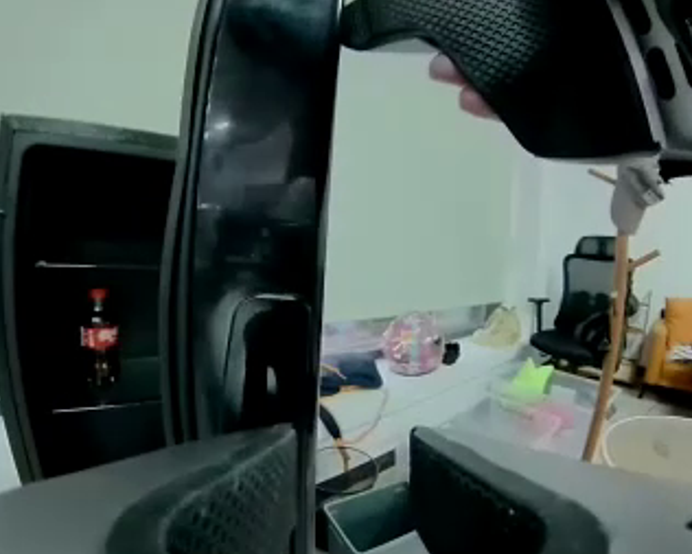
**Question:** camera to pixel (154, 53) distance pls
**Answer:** Estimated at 0.76 m.

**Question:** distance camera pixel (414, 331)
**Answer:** It's 1.37 m away.

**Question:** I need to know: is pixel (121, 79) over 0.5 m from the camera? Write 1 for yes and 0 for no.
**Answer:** 1

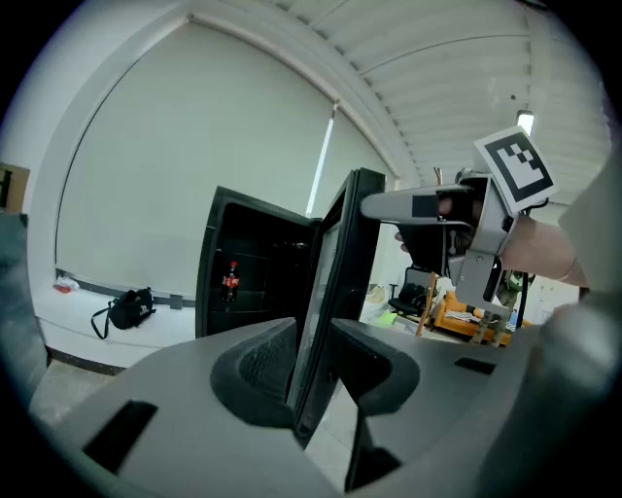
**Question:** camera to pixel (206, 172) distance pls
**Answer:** Estimated at 0.70 m.

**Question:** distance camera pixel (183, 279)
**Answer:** It's 0.69 m away.

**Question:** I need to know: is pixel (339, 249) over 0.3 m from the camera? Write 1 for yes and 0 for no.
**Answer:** 0

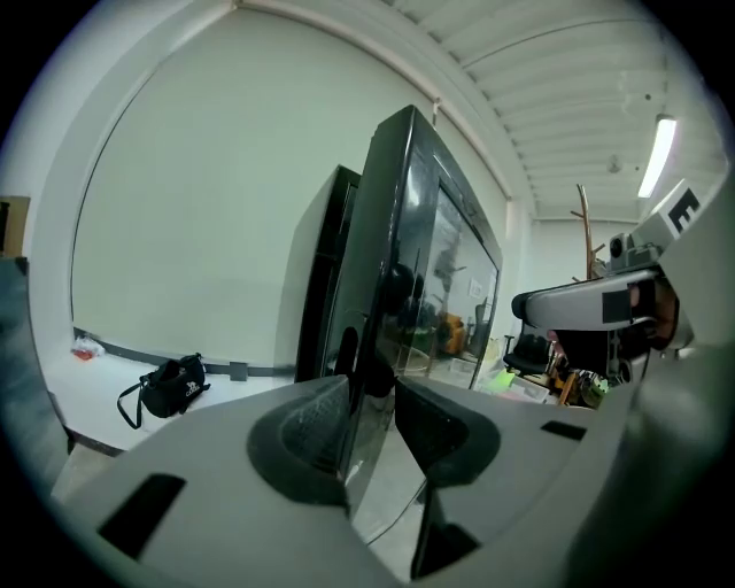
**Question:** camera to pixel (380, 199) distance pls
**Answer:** Estimated at 0.10 m.

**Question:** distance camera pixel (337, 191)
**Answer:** It's 0.17 m away.

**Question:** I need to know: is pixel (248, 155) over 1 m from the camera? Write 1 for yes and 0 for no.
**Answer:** 0

